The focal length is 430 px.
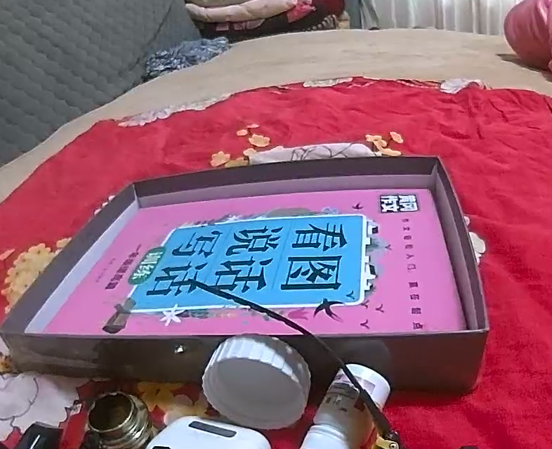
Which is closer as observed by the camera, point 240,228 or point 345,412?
point 345,412

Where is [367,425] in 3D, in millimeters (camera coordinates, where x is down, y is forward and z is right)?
(85, 168, 39)

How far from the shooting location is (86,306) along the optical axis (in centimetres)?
30.4

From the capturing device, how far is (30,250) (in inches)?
15.87

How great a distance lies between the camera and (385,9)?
2.526m

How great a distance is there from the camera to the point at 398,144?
483 millimetres

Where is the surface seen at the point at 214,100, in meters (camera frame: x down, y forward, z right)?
(-0.229, 0.768, -0.112)

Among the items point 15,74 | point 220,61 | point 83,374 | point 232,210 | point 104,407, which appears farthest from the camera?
point 220,61

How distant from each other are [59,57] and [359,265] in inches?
44.42

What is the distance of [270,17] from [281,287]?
1831 millimetres

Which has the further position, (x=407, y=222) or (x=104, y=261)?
(x=104, y=261)

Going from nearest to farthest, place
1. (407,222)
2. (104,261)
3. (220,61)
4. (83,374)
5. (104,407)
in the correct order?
(104,407) < (83,374) < (407,222) < (104,261) < (220,61)

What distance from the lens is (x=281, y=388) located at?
182 millimetres

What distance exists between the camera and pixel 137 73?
54.54 inches

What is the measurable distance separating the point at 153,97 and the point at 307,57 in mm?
424

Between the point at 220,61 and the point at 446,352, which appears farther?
the point at 220,61

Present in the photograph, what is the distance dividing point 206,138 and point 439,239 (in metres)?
0.377

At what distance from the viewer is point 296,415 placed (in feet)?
0.614

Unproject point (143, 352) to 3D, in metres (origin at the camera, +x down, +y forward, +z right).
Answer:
(0.066, 0.219, -0.073)

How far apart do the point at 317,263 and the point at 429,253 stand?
77 millimetres

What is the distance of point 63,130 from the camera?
0.967 meters

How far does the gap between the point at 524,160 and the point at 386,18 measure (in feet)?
8.333

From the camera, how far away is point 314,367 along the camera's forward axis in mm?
199
